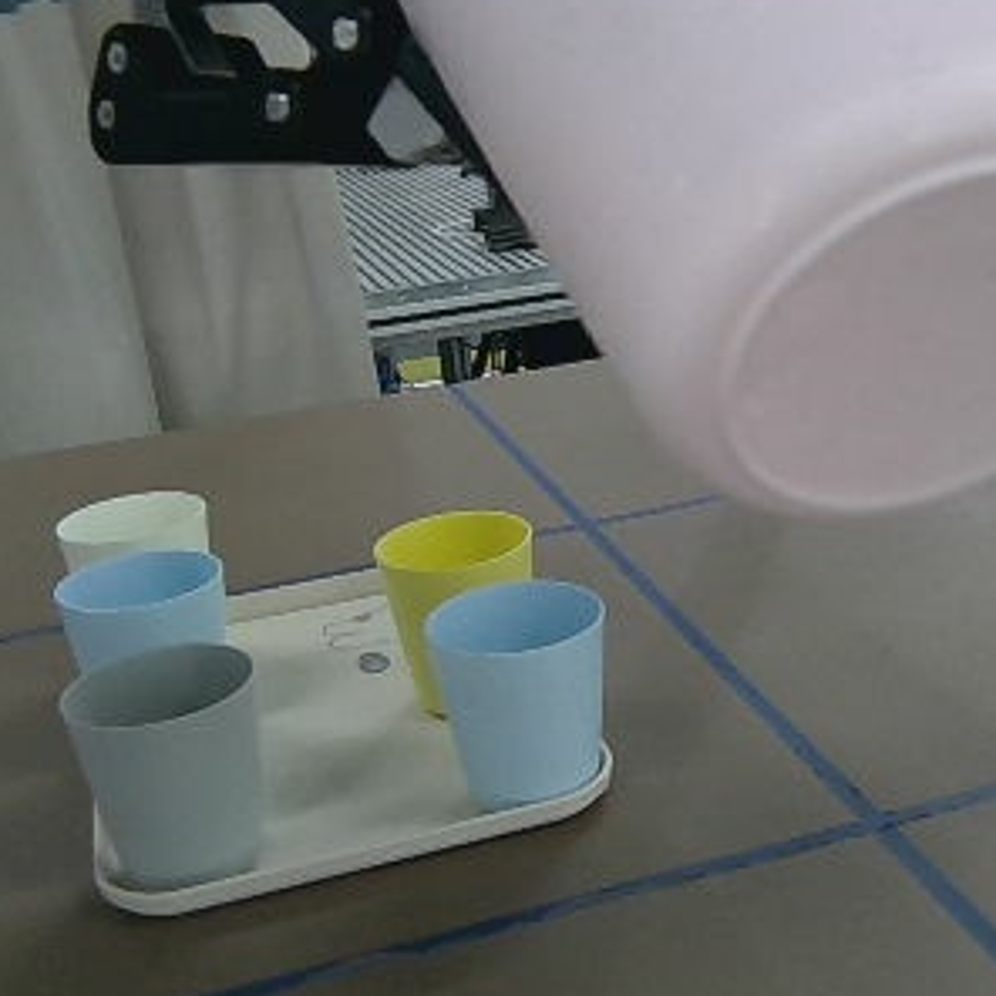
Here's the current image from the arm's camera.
Operator: How much does the pale blue cup at 513,644 measure along its longest side?
Robot: About 9.6 cm.
Operator: Along the viewing direction, how far away is the yellow cup at 439,553?
Robot: About 78.0 cm.
Operator: What's the minimum gripper opening that fits around the pale blue cup at 513,644?
Robot: About 6.6 cm.
Operator: Looking at this photo, what's the depth of the pale blue cup at 513,644?
Robot: About 69.1 cm.
